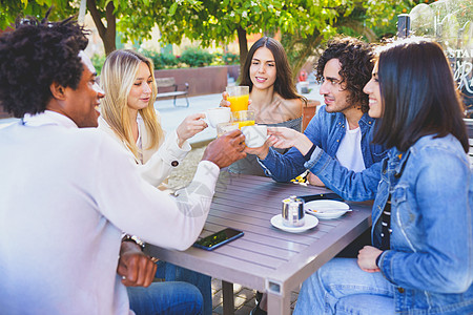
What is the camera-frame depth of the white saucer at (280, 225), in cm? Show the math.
Edges: (270, 223), (318, 223)
Actual size across the line of sight ~ 20.7 cm
Apparent size = 318 - 270 = 48 px
Focal length ~ 450 px
Distance = focal length * actual size / apparent size = 450 * 20.7 / 48 = 194.1 cm
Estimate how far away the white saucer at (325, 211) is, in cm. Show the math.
Edges: (304, 209), (351, 210)
Actual size across the line of sight ~ 22.6 cm
Apparent size = sqrt((351 - 304)**2 + (210 - 209)**2) = 47 px
Distance = focal length * actual size / apparent size = 450 * 22.6 / 47 = 216.4 cm
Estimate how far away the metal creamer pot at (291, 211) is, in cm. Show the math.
Edges: (293, 195), (293, 227)
Actual size across the line of sight ~ 13.4 cm
Apparent size = 227 - 195 = 32 px
Distance = focal length * actual size / apparent size = 450 * 13.4 / 32 = 188.4 cm
